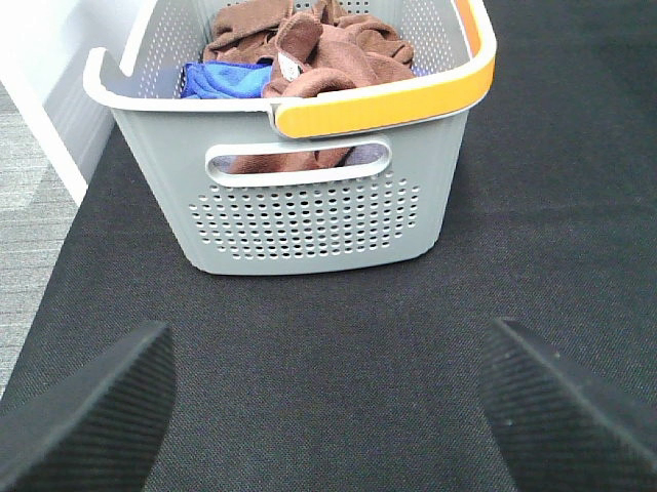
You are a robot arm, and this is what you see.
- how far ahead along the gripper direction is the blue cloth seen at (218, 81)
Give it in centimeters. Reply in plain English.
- It's 42.0 cm.
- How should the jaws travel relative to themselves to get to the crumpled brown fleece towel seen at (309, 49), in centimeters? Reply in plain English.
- Looks like 1.0 cm to the left, 5.6 cm up and 40.5 cm forward.
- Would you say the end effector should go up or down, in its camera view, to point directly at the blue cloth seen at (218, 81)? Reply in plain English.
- Go up.
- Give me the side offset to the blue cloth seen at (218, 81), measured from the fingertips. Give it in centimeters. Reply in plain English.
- Something like 10.1 cm to the left.
